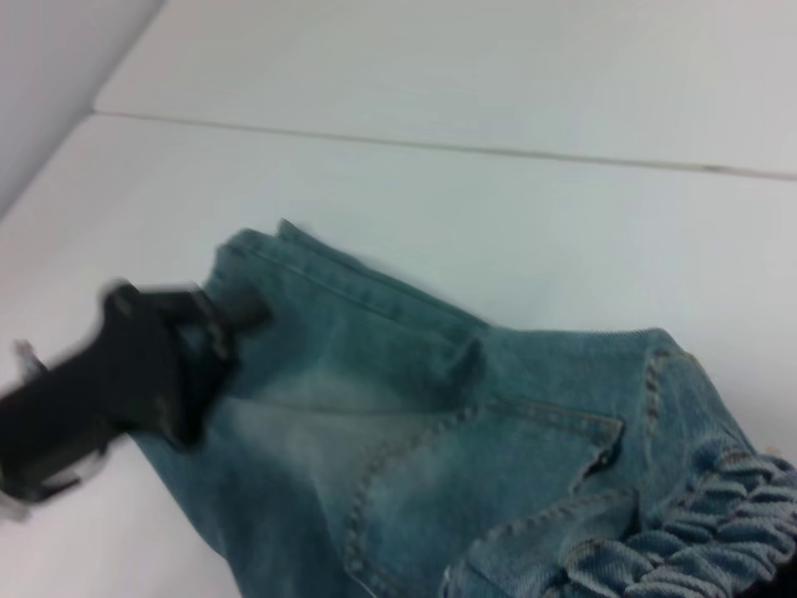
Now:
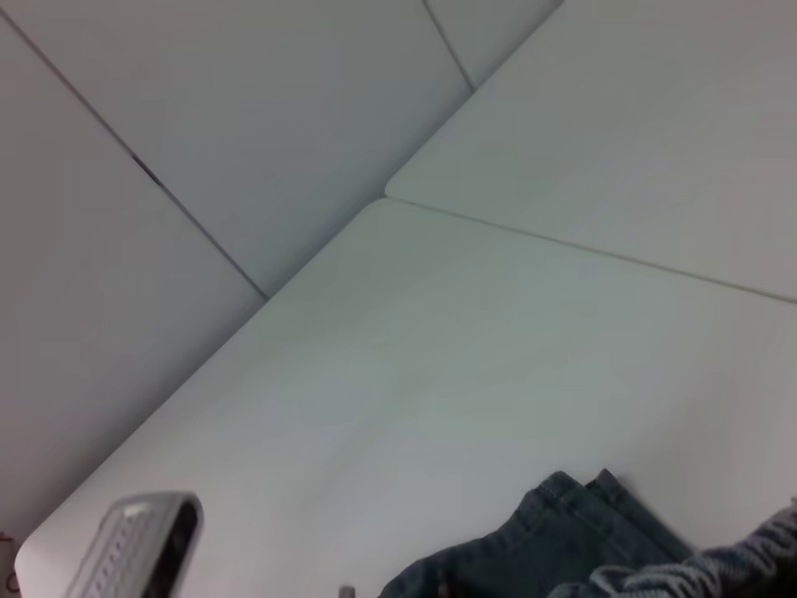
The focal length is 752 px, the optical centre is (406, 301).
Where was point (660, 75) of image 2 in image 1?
out of view
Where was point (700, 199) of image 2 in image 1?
[402, 69]
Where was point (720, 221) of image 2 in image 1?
[420, 87]
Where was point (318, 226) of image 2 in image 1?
[20, 159]
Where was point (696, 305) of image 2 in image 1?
[404, 174]
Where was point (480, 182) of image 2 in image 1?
[192, 85]
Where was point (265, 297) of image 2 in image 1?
out of view
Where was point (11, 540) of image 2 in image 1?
out of view
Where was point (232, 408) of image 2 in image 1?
out of view
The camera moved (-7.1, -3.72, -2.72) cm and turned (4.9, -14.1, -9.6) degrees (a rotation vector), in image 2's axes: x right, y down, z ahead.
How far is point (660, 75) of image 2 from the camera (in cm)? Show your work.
Same point in image 1: out of view, so can't triangulate
Depth by eye: about 79.8 cm
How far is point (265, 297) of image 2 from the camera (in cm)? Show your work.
Same point in image 1: out of view, so can't triangulate
Depth by eye: about 94.6 cm
